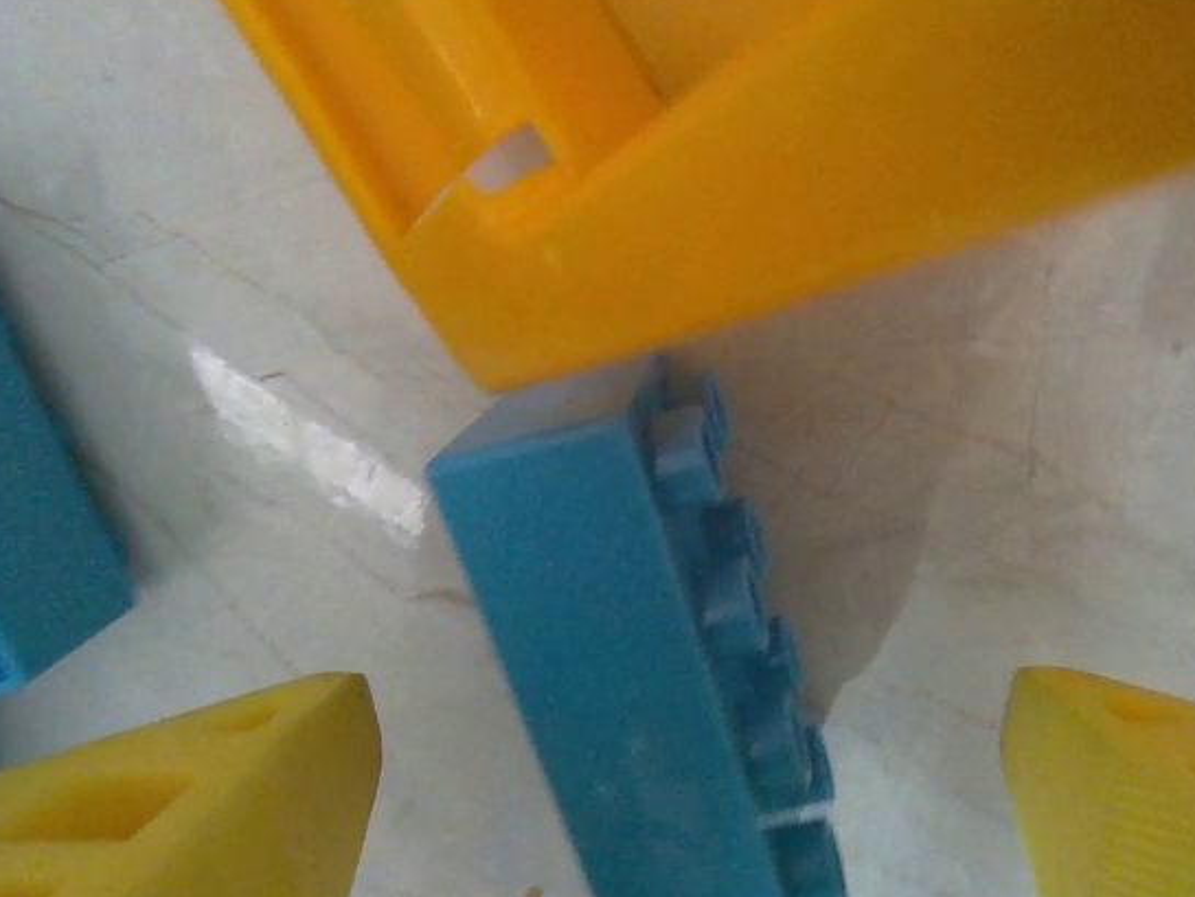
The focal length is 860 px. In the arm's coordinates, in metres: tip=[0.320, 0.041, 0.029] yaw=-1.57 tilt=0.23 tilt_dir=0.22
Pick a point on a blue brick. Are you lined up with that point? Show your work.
Blue brick: pixel (595, 612)
Going straight down, the gripper lands at: (687, 718)
Error right in the image: about -0.007 m
Error up in the image: about 0.018 m
Image right, in the arm's axes = (cos(yaw), sin(yaw)) = (cos(-1.57), sin(-1.57)) = (0.001, -1.000)
Image up, in the arm's axes = (-sin(yaw), cos(yaw)) = (1.000, 0.001)
Move = error right * image right + error up * image up = -0.007 * (0.001, -1.000) + 0.018 * (1.000, 0.001) = (0.018, 0.007) m
New position = tip + move = (0.320, 0.041) + (0.018, 0.007) = (0.338, 0.048) m
Distance to move = sqrt(0.018^2 + 0.007^2) = 0.019 m
Lined up (within 0.02 m)? 0.019 < 0.02, so yes
